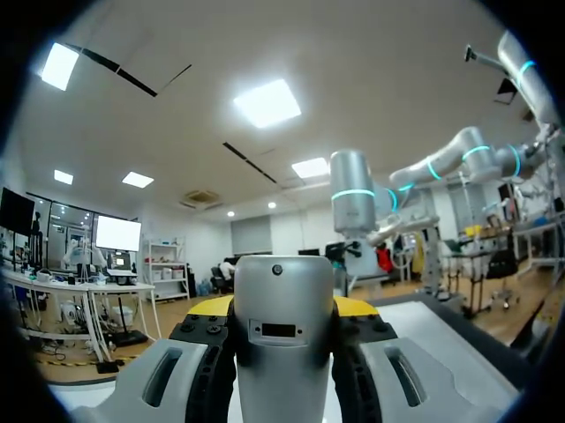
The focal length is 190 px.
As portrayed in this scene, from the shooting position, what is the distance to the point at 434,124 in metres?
1.995

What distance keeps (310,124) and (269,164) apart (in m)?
1.151

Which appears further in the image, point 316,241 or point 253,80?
point 316,241

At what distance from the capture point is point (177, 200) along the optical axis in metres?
4.177

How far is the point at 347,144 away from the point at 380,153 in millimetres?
771

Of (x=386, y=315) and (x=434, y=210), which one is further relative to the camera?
(x=434, y=210)

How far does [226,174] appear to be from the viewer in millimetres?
3385

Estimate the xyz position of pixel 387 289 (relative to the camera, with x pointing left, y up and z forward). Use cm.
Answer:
(-212.4, -152.7, 335.8)

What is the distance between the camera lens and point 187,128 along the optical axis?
6.493ft

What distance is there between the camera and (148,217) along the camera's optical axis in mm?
3899

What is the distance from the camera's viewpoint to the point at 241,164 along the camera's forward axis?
10.160 feet

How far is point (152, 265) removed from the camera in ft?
11.872

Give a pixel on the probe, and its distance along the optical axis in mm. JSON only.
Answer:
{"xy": [283, 344], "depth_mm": 67}

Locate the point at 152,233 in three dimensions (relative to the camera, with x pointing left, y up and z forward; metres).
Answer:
(3.450, -0.395, 3.890)

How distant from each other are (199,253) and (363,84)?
17.907 feet

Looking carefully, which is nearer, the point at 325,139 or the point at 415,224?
the point at 415,224

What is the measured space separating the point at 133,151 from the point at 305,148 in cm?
279.4

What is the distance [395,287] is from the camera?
3.311m
